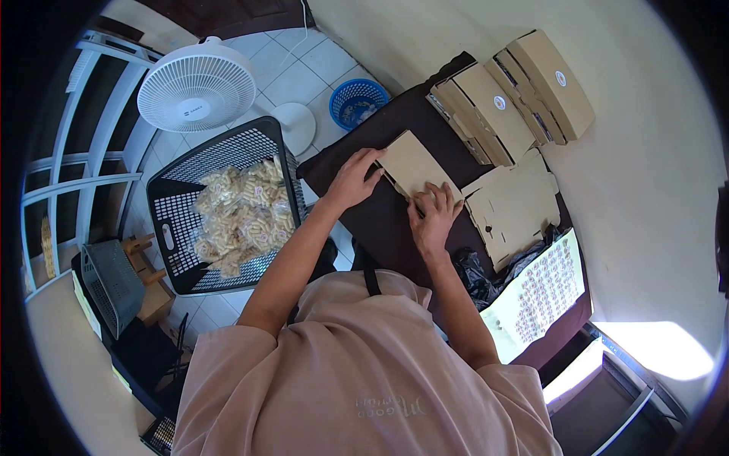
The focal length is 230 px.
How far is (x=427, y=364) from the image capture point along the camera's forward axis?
0.226 m

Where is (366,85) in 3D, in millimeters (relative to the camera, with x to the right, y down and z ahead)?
(-51, -738, 939)

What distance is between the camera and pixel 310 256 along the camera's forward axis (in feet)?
1.260

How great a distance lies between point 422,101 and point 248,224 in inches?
25.56

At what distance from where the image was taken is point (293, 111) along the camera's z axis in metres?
1.126

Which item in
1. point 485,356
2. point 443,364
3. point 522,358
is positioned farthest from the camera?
point 522,358

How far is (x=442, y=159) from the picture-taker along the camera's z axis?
0.487m

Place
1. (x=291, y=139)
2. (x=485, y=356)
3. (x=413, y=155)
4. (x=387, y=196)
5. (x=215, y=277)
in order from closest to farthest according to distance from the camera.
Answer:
(x=485, y=356), (x=413, y=155), (x=387, y=196), (x=215, y=277), (x=291, y=139)

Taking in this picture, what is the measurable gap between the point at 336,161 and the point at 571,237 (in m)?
0.696

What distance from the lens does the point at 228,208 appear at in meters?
0.680

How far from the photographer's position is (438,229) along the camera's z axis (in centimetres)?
43.3

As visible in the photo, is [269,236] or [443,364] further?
[269,236]

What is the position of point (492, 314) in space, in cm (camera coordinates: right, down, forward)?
(32.9, 21.5, 58.9)

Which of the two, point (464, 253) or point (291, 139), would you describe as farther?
point (291, 139)

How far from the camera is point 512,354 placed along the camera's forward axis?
0.661m

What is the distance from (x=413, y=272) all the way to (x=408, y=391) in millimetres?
377

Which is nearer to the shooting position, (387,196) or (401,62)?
(387,196)

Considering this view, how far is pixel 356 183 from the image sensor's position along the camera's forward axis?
42.4cm

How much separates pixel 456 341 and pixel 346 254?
1004 millimetres

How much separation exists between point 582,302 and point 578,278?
20.7 cm

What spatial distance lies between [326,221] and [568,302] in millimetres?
868

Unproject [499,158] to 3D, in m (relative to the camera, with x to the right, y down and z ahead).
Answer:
(0.244, -0.163, 0.403)

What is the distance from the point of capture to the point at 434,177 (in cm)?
48.5
